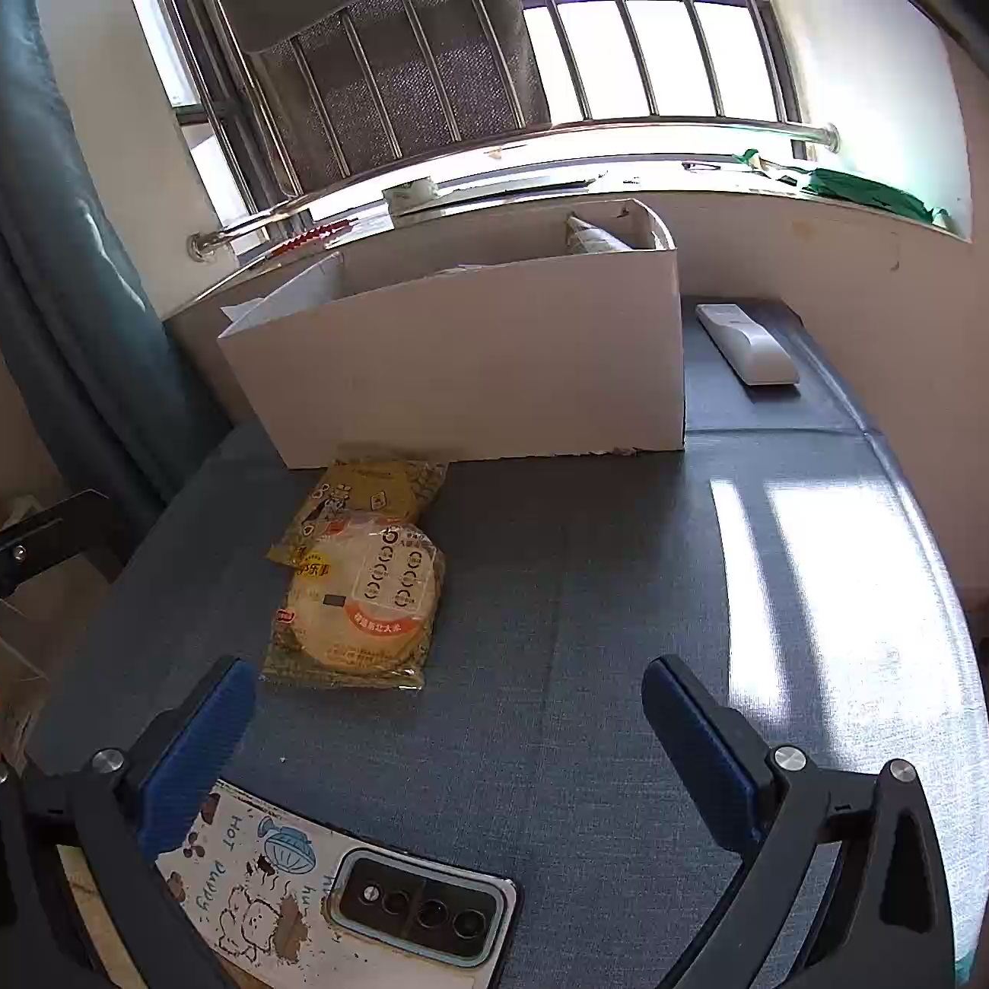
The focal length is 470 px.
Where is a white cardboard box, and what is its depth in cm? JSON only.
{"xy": [476, 372], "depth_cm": 24.7}
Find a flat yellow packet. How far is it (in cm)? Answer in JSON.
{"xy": [370, 486], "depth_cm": 27.4}
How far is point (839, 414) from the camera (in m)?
0.226
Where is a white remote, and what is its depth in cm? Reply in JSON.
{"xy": [746, 341], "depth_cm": 27.0}
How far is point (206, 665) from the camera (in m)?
0.231
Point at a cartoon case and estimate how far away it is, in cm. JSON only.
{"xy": [339, 891], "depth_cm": 12.5}
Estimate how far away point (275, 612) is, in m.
0.247
